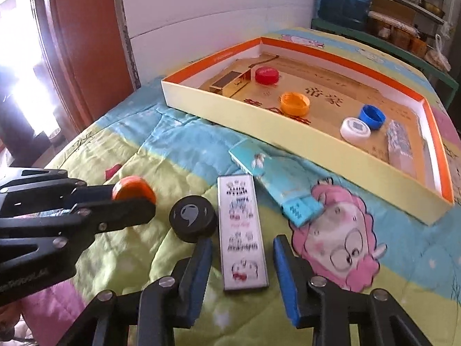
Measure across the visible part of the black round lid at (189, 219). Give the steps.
Actual size ≈ 2.9 cm
Edge pixels: (172, 227), (214, 209)
Size in the image = √((214 - 172)² + (227 - 209)²) = 46 px
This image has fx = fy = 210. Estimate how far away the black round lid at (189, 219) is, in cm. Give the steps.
Depth = focal length · actual size / size in the image = 210 · 2.9 / 46 = 13.2 cm
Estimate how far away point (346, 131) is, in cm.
18.0
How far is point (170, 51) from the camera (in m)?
0.272
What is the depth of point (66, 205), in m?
0.100
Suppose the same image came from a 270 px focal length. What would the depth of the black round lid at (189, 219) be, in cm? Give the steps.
Depth = focal length · actual size / size in the image = 270 · 2.9 / 46 = 17.0 cm
